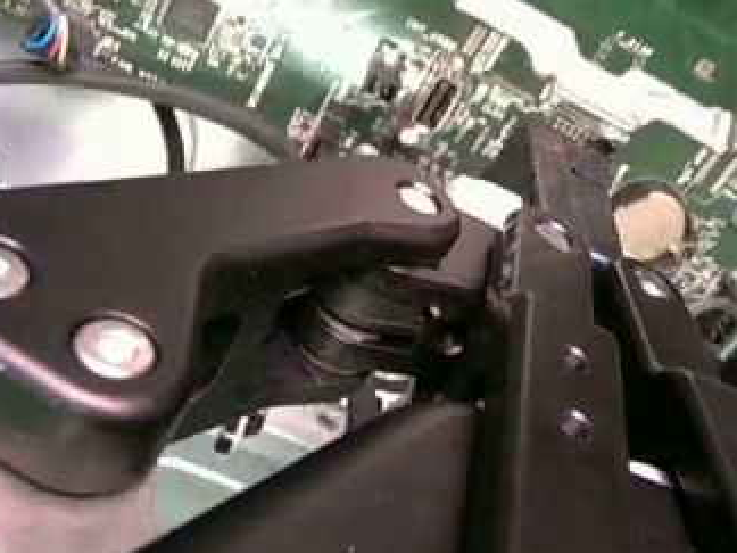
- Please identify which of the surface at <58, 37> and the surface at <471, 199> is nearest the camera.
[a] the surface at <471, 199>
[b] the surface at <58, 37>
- [a]
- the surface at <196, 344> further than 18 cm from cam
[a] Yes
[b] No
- [b]
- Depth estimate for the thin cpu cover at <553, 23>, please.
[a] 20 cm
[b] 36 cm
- [a]
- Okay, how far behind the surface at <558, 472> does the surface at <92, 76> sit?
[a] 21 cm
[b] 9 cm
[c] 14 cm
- [c]
